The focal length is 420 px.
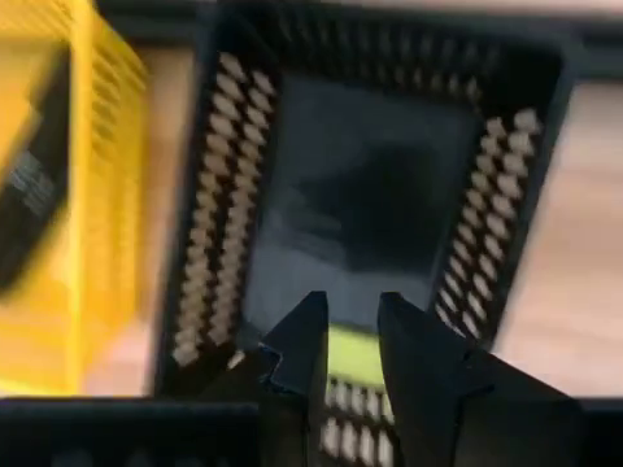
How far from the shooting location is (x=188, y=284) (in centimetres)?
15.6

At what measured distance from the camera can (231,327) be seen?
7.62 inches

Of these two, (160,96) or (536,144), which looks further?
(160,96)

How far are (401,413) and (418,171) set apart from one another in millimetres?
114

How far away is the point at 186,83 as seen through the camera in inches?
7.64

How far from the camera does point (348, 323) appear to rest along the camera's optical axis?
0.191m

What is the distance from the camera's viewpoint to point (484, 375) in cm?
6.3

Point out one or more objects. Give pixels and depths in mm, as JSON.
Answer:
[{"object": "black bin", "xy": [515, 195], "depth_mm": 133}]

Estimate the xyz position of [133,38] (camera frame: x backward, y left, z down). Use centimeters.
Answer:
(-18.5, 7.8, -8.6)

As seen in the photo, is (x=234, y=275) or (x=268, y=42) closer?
(x=268, y=42)

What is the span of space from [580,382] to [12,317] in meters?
0.274

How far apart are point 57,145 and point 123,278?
65mm

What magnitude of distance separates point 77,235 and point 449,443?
13.8cm

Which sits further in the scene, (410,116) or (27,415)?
(410,116)

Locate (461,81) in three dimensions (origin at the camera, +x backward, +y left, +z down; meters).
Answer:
(-0.157, -0.056, -0.057)

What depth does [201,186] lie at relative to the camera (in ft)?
0.494

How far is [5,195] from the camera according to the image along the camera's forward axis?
0.632 feet

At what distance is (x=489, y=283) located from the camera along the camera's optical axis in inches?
5.52
